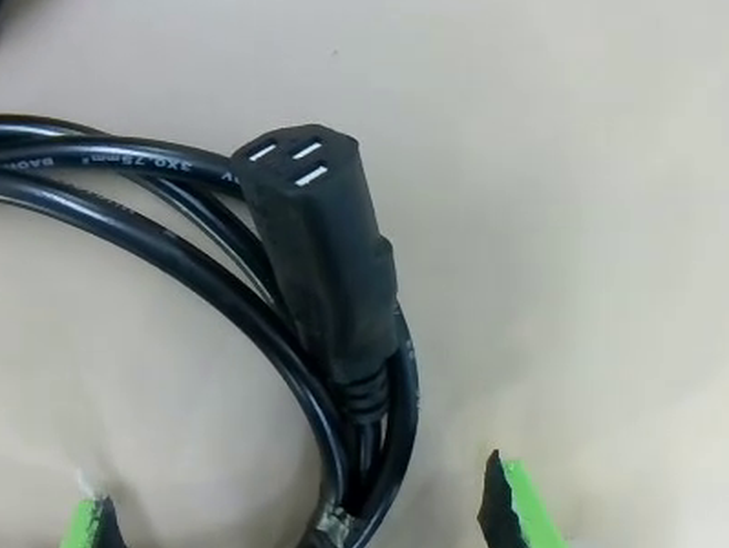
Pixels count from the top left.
**How far is pixel column 380, row 216 from where the picture was taken?
A) 3.5cm
B) 13.7cm
C) 6.9cm**
B

**depth of pixel column 304, row 397
A) 8.9cm
B) 13.1cm
C) 6.1cm**
B

**Estimate depth: pixel column 455, row 395.
A) 10.6cm
B) 7.4cm
C) 15.2cm**
C

**How far from pixel column 669, row 358 is pixel column 304, row 397?
A) 19.9cm
B) 9.3cm
C) 4.4cm
D) 42.5cm**
B

